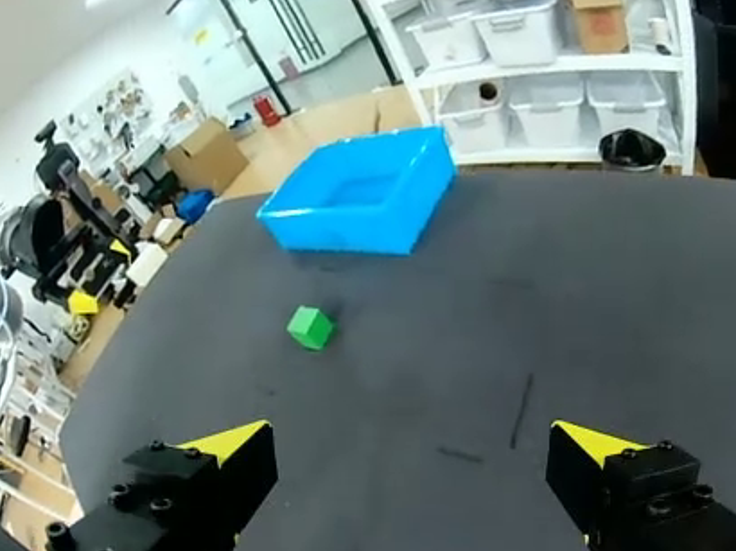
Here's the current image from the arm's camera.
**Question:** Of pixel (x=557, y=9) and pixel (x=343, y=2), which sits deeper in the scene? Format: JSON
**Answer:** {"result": "pixel (x=343, y=2)"}

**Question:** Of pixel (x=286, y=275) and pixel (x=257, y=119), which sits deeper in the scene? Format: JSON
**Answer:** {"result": "pixel (x=257, y=119)"}

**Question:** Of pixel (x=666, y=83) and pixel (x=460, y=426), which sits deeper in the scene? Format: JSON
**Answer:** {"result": "pixel (x=666, y=83)"}

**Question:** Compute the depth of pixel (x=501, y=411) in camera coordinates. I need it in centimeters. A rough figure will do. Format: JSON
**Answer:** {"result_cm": 25}

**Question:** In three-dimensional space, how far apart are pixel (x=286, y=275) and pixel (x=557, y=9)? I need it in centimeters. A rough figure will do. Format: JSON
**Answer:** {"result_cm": 128}

